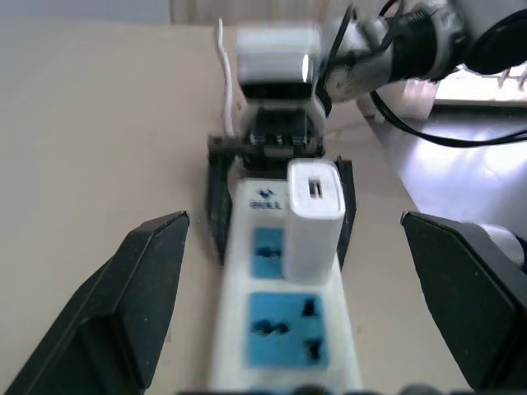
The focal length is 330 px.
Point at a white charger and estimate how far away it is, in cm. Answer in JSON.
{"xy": [317, 205], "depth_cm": 13.4}
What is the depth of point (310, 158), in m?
0.216
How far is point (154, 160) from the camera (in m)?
0.279
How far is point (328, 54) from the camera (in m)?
0.248
